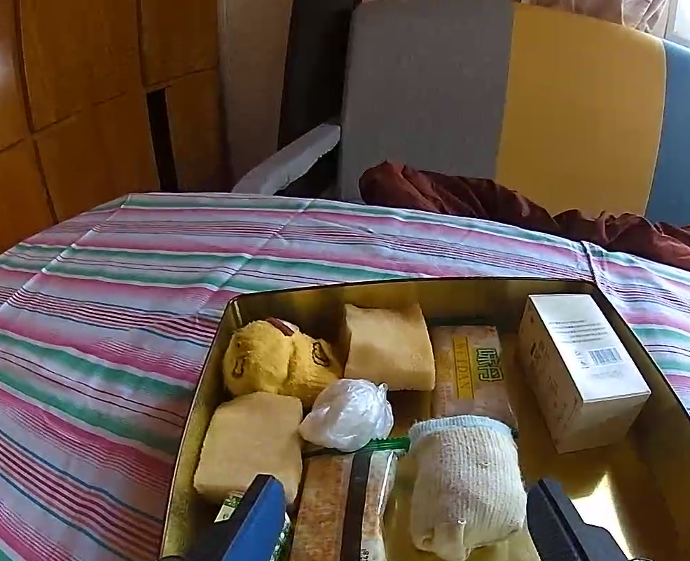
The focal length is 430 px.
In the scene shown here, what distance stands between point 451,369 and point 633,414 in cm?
12.2

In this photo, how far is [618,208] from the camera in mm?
863

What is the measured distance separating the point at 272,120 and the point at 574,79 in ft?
3.02

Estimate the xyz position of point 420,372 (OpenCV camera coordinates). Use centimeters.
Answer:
(4.5, 5.5, 25.2)

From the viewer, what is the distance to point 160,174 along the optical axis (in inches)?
44.74

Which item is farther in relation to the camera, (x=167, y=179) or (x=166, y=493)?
(x=167, y=179)

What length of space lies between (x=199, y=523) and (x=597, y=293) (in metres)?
0.30

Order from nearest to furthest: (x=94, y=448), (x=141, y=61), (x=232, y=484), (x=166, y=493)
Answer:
(x=232, y=484)
(x=166, y=493)
(x=94, y=448)
(x=141, y=61)

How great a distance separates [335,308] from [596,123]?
85.7 cm

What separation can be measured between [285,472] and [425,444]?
0.238 ft

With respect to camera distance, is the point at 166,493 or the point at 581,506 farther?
the point at 166,493

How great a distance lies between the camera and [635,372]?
20.8cm

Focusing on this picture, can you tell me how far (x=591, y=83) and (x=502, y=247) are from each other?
67.2cm

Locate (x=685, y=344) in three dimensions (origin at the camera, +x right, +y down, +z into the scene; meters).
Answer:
(0.311, 0.044, 0.303)

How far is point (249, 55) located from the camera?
1.26 m

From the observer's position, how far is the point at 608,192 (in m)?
0.86

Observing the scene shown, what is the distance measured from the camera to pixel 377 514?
17.4 centimetres

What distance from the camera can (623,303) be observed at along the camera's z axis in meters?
0.37

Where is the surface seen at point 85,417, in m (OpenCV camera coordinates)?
(-0.207, 0.094, 0.280)

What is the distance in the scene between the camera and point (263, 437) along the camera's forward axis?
21.3 cm

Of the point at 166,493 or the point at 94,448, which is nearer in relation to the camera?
the point at 166,493

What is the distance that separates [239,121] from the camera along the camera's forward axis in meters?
1.39

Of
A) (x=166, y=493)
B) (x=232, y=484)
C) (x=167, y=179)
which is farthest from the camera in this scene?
(x=167, y=179)
